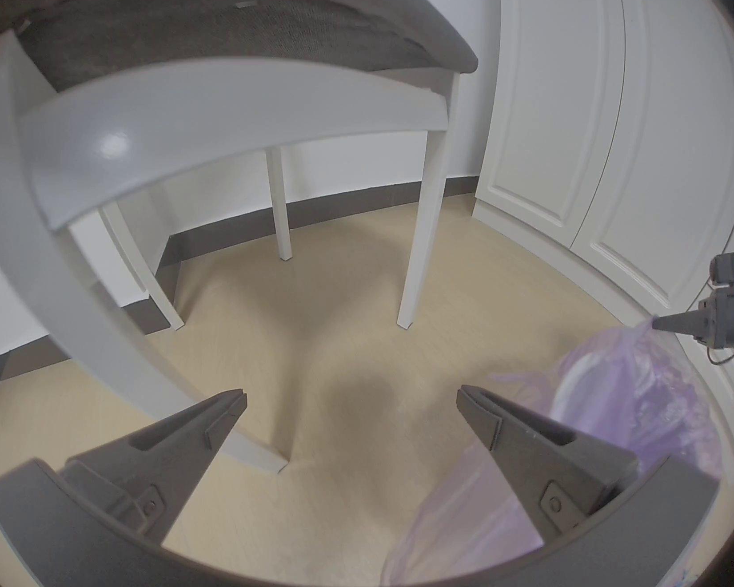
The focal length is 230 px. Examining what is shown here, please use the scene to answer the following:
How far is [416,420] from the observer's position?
329 mm

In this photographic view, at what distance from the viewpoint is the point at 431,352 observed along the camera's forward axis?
42.0 centimetres

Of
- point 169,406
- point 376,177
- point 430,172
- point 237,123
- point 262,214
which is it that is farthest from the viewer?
point 376,177

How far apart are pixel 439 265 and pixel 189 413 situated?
0.627 m

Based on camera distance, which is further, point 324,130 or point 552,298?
point 552,298

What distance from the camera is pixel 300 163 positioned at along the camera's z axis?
0.613 meters

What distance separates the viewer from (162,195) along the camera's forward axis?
0.445 meters

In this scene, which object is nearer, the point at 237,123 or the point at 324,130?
the point at 237,123

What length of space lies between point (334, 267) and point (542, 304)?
0.555 meters

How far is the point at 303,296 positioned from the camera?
1.659 feet

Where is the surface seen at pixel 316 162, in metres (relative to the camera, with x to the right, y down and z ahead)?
(-0.151, -0.406, 0.636)

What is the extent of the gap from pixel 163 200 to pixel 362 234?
603mm

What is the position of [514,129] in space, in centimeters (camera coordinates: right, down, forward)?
(48.4, -50.9, 56.2)

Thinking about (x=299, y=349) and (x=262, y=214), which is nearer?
(x=299, y=349)

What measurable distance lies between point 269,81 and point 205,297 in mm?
559

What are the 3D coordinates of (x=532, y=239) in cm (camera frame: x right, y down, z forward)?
(56.7, -17.3, 68.5)

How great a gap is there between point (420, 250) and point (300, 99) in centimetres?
28.4

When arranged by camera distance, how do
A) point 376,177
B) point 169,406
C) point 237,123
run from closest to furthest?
point 237,123, point 169,406, point 376,177

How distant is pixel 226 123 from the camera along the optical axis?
0.193ft

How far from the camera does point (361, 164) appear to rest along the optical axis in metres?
0.720

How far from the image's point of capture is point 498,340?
17.41 inches

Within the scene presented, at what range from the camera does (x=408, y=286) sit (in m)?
0.393

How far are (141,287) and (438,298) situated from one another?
640 mm
